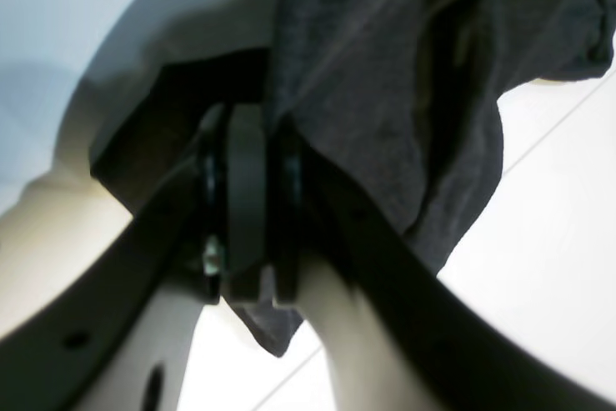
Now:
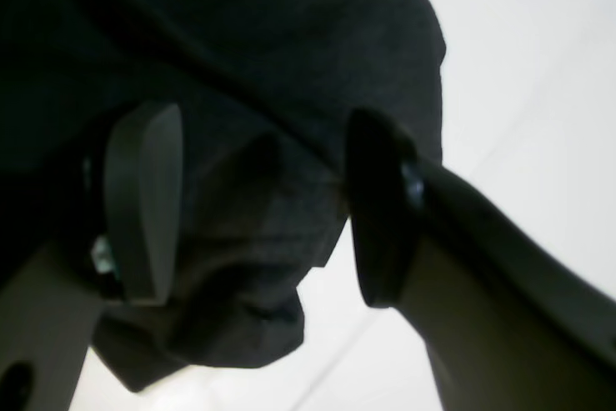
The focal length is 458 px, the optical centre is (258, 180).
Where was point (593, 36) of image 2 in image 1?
[591, 99]
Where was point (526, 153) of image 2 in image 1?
[534, 177]
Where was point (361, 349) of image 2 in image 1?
hidden
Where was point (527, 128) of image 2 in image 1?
[536, 157]
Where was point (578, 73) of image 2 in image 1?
[578, 124]
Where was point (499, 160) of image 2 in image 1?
[514, 177]
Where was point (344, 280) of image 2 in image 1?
hidden
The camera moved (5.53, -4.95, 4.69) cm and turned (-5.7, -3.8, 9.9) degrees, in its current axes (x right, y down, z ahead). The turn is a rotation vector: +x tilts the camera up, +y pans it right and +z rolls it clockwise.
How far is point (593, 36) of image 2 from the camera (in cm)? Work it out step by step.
In image 1: (591, 99)
Lens distortion: small
Without the rotation = (591, 99) rotated by (5.7, 3.8, -9.9) degrees = (626, -19)
Disparity in y = -19 - 36 = -55 px
Pixels from centre = -19 - 180 = -199 px
Depth = (focal length * move down - pixels from centre * move ahead) / disparity = (458 * (-4.95) - (-199) * 4.69) / (-55) = (-2267.1 - (-933.31)) / (-55) = -1333.79 / (-55) = 24.3 cm
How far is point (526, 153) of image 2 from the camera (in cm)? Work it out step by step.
In image 1: (534, 177)
Lens distortion: small
Without the rotation = (534, 177) rotated by (5.7, 3.8, -9.9) degrees = (571, 77)
Disparity in y = 77 - 153 = -76 px
Pixels from centre = 77 - 180 = -103 px
Depth = (focal length * move down - pixels from centre * move ahead) / disparity = (458 * (-4.95) - (-103) * 4.69) / (-76) = (-2267.1 - (-483.07)) / (-76) = -1784.03 / (-76) = 23.5 cm
